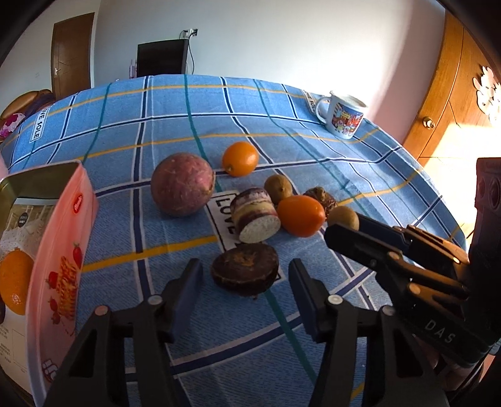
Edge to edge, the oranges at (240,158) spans 3.6 cm.
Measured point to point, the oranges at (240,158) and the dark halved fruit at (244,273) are 11.9 cm apart.
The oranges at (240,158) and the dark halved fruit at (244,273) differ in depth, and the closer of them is the dark halved fruit.
